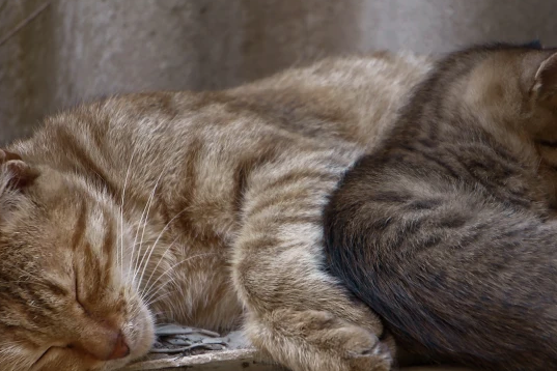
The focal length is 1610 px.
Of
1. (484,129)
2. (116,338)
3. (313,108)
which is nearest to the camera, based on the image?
(116,338)

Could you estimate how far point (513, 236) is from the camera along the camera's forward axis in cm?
482

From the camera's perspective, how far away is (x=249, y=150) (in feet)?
19.6

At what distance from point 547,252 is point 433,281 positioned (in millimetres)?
345

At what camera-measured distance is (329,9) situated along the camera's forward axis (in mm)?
8754

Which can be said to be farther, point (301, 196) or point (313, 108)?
point (313, 108)

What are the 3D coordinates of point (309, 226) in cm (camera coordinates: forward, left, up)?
(542, -10, -14)

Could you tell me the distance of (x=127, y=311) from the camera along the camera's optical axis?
498 centimetres

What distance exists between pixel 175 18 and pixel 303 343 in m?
4.12

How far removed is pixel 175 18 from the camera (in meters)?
8.48

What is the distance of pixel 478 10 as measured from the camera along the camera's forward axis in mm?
8144

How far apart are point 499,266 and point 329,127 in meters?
2.40

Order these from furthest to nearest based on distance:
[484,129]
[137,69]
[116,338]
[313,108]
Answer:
1. [137,69]
2. [313,108]
3. [484,129]
4. [116,338]

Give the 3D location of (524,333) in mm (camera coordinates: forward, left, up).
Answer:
(4393, -671, -403)

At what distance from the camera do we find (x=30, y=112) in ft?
28.0

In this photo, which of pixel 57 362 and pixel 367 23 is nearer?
pixel 57 362

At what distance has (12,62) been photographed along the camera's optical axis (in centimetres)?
838

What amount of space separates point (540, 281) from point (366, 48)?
4.38 metres

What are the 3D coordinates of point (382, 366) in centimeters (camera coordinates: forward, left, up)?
(443, -29, -50)

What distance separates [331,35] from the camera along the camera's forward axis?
8.88m

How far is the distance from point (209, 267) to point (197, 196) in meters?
0.26

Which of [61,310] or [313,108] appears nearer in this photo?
[61,310]

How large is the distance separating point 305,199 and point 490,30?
115 inches
